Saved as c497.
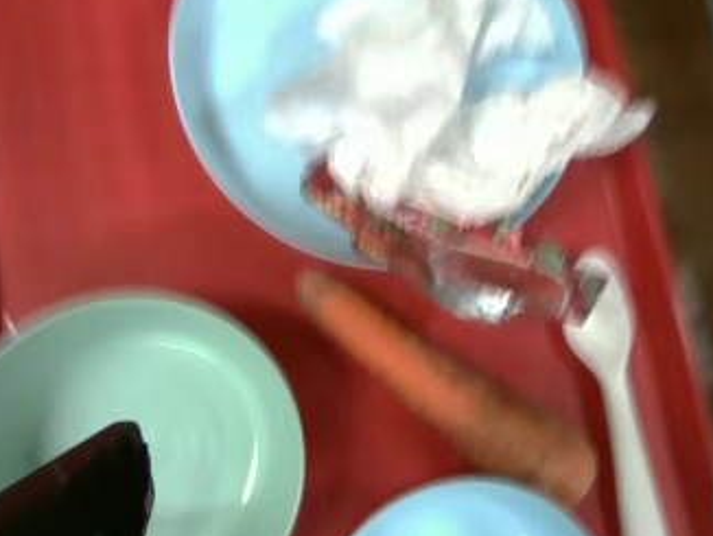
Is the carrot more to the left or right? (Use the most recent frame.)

Right.

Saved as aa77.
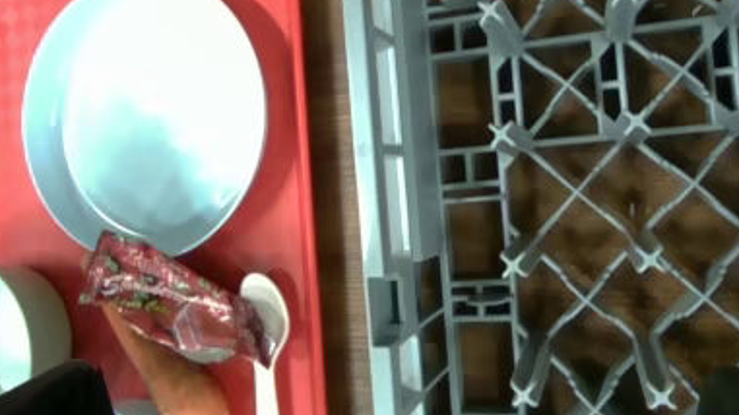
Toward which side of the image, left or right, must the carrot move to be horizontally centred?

Right.

